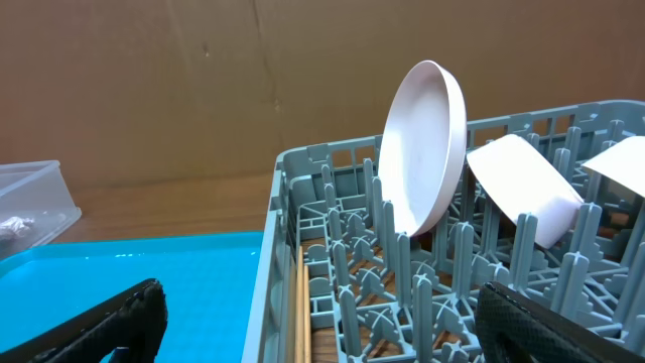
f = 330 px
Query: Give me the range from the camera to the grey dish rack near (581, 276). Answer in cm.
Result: About 21.5 cm.
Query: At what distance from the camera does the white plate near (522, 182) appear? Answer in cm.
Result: About 28.7 cm.
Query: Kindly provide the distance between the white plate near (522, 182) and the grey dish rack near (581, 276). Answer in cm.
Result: About 9.5 cm.
